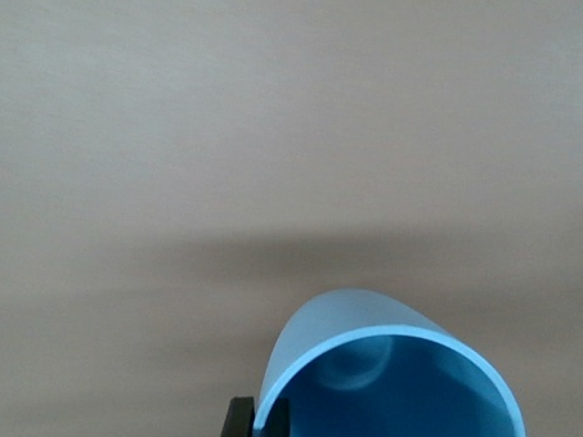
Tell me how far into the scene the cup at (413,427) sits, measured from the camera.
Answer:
0.21 m or so.
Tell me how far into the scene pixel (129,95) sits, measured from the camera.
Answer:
0.30 m or so.
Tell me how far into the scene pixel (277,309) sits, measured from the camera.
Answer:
0.34 m or so.
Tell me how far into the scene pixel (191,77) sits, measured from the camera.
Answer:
0.31 m or so.
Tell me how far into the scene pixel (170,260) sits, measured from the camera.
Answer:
0.32 m or so.
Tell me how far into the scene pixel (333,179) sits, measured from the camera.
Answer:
0.33 m or so.
